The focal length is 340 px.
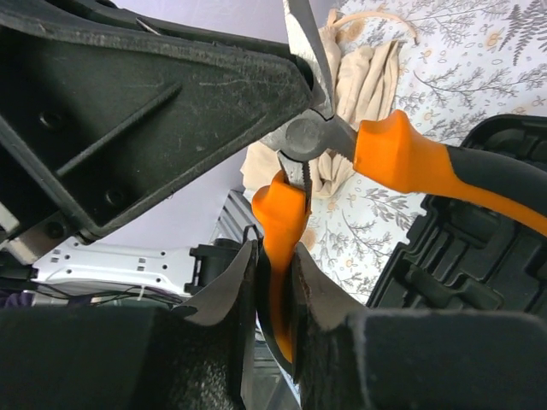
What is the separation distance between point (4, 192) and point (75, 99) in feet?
0.119

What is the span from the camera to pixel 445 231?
12.32 inches

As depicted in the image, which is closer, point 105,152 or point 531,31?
point 105,152

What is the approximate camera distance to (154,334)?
3.3 cm

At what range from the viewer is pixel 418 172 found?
0.276 ft

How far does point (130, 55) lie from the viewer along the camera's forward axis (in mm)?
89

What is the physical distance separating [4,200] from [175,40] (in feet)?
0.236

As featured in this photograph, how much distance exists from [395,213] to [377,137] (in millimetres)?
328

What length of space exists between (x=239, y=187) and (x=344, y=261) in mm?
399

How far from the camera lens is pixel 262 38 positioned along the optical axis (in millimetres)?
657

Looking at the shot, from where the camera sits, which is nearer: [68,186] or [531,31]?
[68,186]

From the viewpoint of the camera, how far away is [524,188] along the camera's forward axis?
0.271ft

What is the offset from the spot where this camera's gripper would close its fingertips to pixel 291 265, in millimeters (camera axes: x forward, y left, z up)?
(-35, -6, -1)

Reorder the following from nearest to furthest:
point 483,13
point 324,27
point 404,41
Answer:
point 483,13 → point 404,41 → point 324,27

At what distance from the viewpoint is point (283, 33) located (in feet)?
2.192

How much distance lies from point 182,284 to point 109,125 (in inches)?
13.89

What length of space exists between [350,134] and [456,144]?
31.5 cm

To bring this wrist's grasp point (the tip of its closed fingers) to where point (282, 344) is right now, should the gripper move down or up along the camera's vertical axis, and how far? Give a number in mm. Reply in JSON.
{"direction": "down", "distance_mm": 31}

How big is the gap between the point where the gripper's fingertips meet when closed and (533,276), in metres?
0.223

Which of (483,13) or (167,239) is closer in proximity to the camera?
(483,13)

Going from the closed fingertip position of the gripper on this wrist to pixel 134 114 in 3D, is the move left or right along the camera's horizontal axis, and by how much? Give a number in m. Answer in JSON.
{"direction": "left", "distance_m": 0.040}

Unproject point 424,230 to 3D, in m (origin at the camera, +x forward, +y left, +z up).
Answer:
(0.320, -0.142, -0.020)

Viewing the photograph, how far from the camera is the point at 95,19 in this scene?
0.338 feet

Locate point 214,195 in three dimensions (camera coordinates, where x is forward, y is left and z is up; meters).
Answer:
(0.763, 0.142, 0.031)

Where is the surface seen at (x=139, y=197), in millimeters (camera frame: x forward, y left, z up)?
(114, 47, 4)

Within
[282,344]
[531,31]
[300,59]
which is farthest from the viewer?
[531,31]

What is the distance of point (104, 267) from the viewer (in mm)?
422
